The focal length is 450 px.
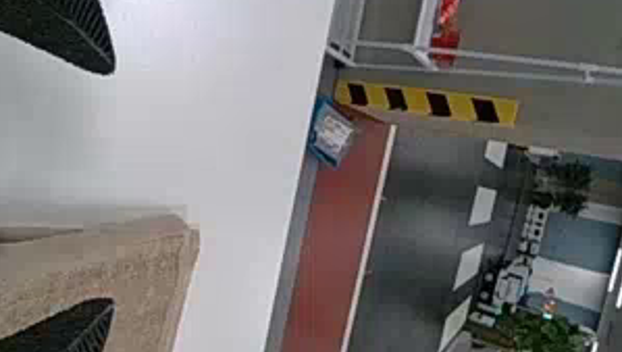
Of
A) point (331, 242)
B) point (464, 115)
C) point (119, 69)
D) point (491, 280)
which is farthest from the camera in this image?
point (491, 280)

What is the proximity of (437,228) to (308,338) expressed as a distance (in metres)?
2.529

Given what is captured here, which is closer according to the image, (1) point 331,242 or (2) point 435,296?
(1) point 331,242

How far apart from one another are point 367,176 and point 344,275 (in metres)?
0.637

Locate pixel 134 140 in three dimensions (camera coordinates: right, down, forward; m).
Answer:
(-0.105, -0.021, 0.263)

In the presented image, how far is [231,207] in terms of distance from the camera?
0.356 metres

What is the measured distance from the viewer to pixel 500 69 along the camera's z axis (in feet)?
5.802

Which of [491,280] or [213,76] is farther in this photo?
[491,280]

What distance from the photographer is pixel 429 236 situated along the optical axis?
447.1 centimetres

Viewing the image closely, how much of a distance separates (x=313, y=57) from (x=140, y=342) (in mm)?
273

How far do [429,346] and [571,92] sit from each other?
4673mm

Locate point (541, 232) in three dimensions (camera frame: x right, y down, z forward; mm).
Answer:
(6747, 1653, 13407)

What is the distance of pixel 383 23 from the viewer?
2031mm

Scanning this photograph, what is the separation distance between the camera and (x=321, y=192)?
90.91 inches

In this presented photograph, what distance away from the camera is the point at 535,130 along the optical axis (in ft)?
6.035

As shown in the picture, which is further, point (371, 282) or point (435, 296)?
point (435, 296)

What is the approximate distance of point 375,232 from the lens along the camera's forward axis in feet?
10.237

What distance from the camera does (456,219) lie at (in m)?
5.407

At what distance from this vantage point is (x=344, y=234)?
2677 millimetres

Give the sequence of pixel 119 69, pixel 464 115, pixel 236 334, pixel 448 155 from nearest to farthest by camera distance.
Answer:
pixel 119 69 < pixel 236 334 < pixel 464 115 < pixel 448 155

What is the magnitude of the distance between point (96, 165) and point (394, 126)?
9.260ft

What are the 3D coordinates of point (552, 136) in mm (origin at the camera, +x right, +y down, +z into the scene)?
(998, -163, 1908)

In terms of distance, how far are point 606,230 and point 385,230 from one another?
12068 millimetres
